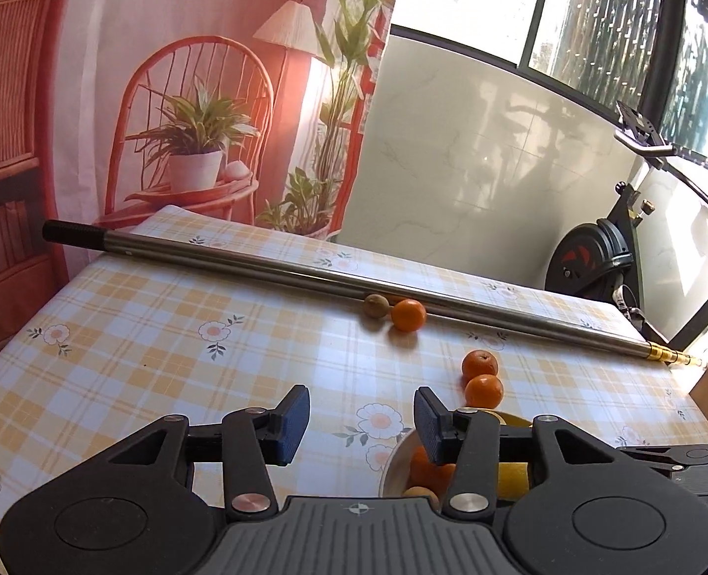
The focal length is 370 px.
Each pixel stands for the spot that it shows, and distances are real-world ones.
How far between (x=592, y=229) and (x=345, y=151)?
0.98 meters

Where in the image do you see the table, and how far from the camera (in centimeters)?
[144,319], 32.7 centimeters

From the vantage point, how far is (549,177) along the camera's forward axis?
1.42m

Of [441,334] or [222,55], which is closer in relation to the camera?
[441,334]

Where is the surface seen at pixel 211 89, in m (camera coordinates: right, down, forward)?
(-0.287, -0.401, 0.631)

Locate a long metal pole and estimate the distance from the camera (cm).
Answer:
[317, 272], 42.9 cm

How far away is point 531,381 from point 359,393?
208 millimetres

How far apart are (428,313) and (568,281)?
3.826ft

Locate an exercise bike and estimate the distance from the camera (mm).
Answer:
(614, 258), 1063 mm

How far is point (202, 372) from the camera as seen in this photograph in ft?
0.96

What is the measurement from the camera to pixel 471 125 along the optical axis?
1335 millimetres

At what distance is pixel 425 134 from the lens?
4.454 ft

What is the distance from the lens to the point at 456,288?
1.759ft

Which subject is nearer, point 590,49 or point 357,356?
point 357,356

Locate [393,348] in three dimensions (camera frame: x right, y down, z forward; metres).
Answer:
(0.041, 0.064, 0.380)

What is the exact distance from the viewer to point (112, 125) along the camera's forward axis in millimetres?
486

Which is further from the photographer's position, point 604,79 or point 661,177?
point 604,79

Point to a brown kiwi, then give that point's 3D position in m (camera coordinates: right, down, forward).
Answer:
[375,305], at (0.024, 0.020, 0.410)

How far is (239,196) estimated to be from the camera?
2.796ft

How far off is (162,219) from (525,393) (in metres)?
0.57

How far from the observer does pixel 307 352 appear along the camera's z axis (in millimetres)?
346
